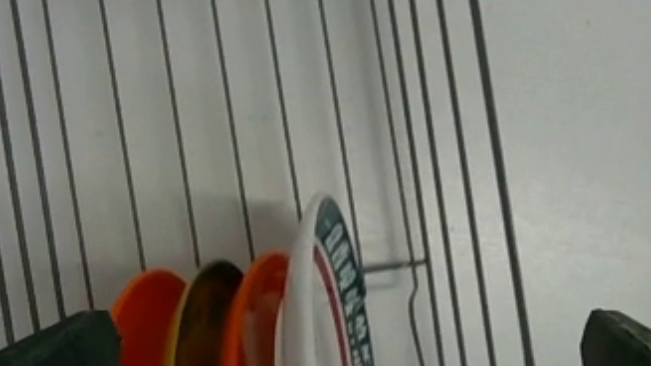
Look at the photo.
Does a 0.5 m forward stroke of the gripper leave the fingertips short of the rack at column 182, row 36? Reply YES or NO. NO
Tell me if the gripper is on the right or left side of the rack at column 182, row 36 as shown in the photo. right
